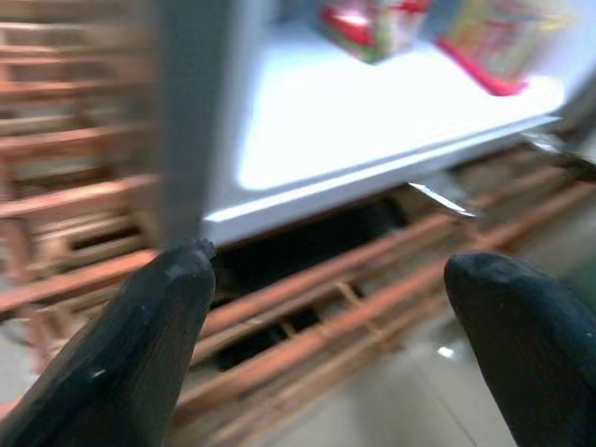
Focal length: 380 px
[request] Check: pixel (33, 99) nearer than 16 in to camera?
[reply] yes
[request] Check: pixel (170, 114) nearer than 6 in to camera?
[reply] yes
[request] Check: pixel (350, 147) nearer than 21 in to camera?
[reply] yes
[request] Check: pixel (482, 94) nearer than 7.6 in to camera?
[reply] no
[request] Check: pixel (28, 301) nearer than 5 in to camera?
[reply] no
